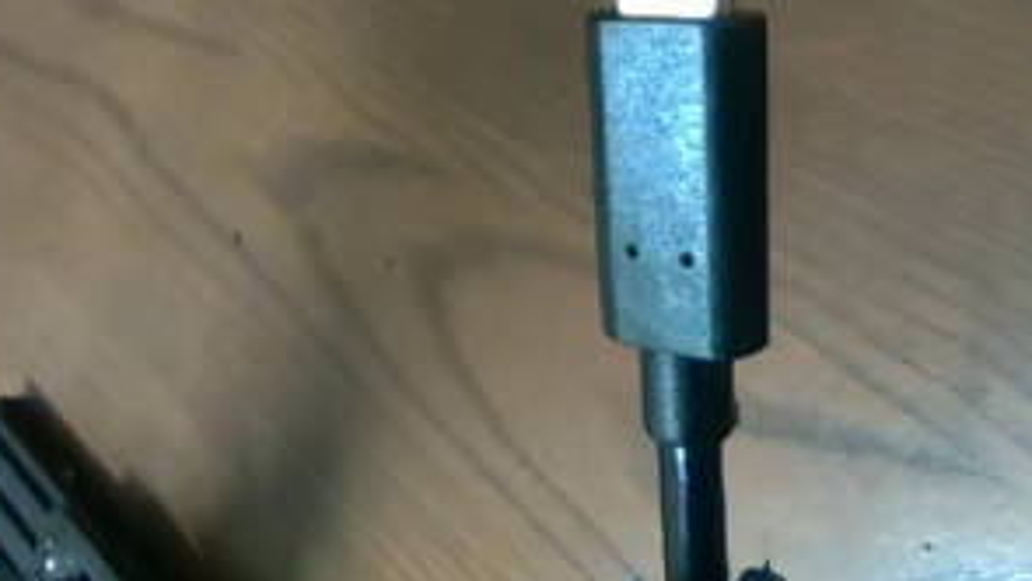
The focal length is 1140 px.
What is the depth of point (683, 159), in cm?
8.5
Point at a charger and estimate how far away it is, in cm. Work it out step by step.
Position in the image: (680, 211)
Opposite edges: (603, 283), (767, 283)
Size in the image = 767 - 603 = 164 px
Real size ≈ 1.3 cm
Distance = focal length * real size / size in the image = 1140 * 1.3 / 164 = 9.0 cm
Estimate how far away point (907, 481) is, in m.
0.287
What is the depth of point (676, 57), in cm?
8.4
